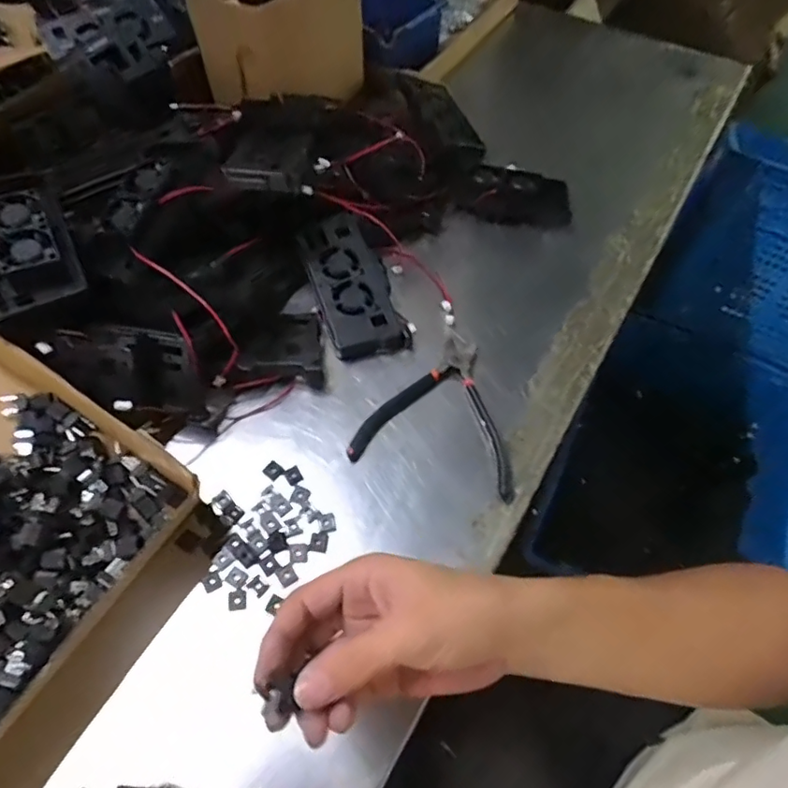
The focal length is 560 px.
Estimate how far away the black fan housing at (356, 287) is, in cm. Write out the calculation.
Edges: (322, 220), (382, 354)
True size across the view ~ 13.3 cm
Size in the image = sqrt((382 - 322)**2 + (354 - 220)**2) = 147 px
Distance = focal length * true size / size in the image = 560 * 13.3 / 147 = 50.7 cm
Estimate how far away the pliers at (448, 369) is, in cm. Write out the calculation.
Edges: (450, 331), (510, 502)
True size across the view ~ 15.0 cm
Size in the image = sqrt((510 - 450)**2 + (502 - 331)**2) = 181 px
Distance = focal length * true size / size in the image = 560 * 15.0 / 181 = 46.4 cm
